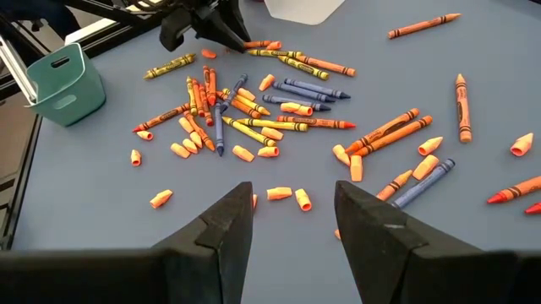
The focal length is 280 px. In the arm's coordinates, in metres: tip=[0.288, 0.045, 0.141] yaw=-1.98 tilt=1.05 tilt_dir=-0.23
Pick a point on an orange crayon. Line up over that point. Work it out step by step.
Orange crayon: at (418, 125)
Where the gripper would land: (335, 281)
Error right in the image ≈ 0.103 m
Error up in the image ≈ 0.139 m
Image right, in the arm's axes = (cos(yaw), sin(yaw)) = (cos(-1.98), sin(-1.98)) = (-0.398, -0.917)
Image up, in the arm's axes = (-sin(yaw), cos(yaw)) = (0.917, -0.398)
Move = error right × image right + error up × image up = 0.103 × (-0.398, -0.917) + 0.139 × (0.917, -0.398) = (0.086, -0.150) m
Goal = tip + move = (0.288, 0.045) + (0.086, -0.150) = (0.374, -0.105) m
Length of the move = √(0.086² + (-0.150)²) = 0.173 m
Already lined up (within 0.02 m)? 0.173 ≥ 0.02, so no
